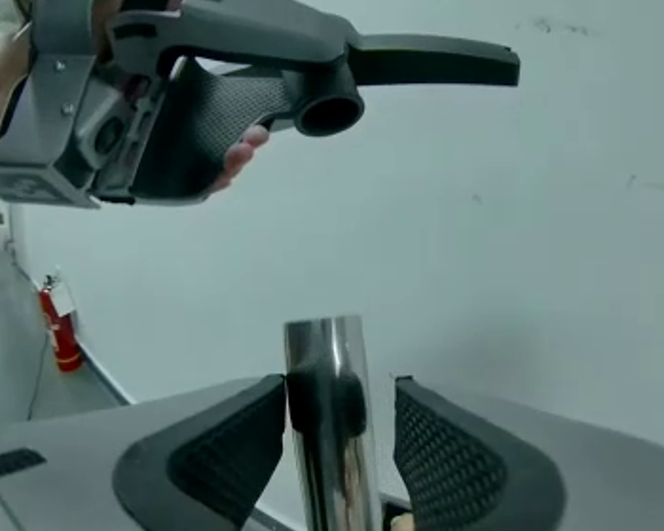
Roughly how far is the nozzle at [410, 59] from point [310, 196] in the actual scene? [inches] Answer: My estimate is 9.7 in.
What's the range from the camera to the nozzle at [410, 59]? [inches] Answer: 5.1 in, roughly.
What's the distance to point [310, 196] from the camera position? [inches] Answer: About 14.3 in from the camera.
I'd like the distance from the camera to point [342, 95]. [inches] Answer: The depth is 4.8 in.
